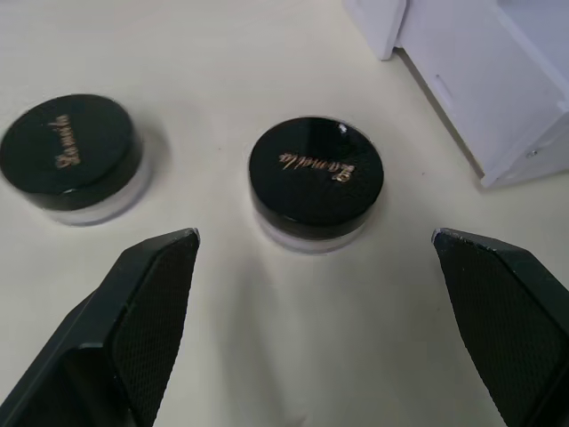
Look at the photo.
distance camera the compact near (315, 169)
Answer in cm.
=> Maybe 13 cm.
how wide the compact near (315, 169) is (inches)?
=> Best guess: 2 in.
